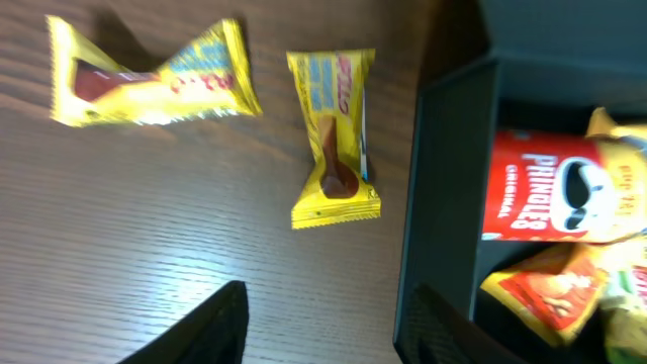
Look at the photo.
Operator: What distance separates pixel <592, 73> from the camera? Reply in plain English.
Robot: 15.3 cm or so.
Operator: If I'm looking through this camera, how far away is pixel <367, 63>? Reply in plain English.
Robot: Maybe 20.6 cm.
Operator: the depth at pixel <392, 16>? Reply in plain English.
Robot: Estimated at 21.9 cm.
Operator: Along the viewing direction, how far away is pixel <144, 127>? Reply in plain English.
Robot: 20.4 cm.
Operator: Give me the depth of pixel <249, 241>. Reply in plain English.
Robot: Maybe 21.7 cm.
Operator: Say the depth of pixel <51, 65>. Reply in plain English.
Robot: About 19.6 cm.
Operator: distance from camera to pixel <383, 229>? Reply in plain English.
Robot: Pixel <383, 229> sits about 22.8 cm away.
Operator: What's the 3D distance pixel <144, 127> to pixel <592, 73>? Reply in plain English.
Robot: Best guess: 24.6 cm.
